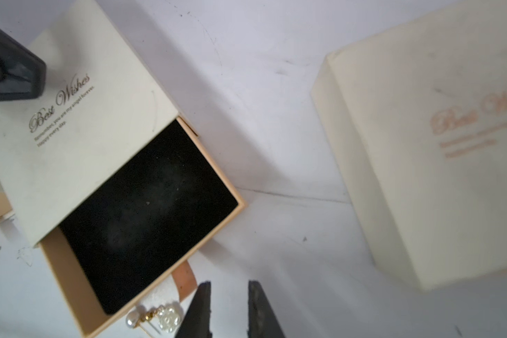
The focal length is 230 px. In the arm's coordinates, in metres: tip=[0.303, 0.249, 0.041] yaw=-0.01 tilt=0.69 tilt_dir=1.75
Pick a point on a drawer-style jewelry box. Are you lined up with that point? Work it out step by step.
Drawer-style jewelry box: at (82, 135)
Going straight down, the gripper lands at: (238, 281)
Error right in the picture ≈ -0.072 m
Error up in the picture ≈ 0.067 m
Picture right, in the arm's axes = (cos(yaw), sin(yaw)) = (cos(-0.01), sin(-0.01)) = (1.000, -0.010)
Picture up, in the arm's axes = (-sin(yaw), cos(yaw)) = (0.010, 1.000)
Move = error right · picture right + error up · picture up = -0.072 · (1.000, -0.010) + 0.067 · (0.010, 1.000) = (-0.071, 0.068) m
Goal = tip + move = (0.303, 0.249) + (-0.071, 0.068) = (0.232, 0.317) m
Distance to move = √((-0.071)² + 0.068²) = 0.098 m
Lined up (within 0.02 m)? 0.098 ≥ 0.02, so no
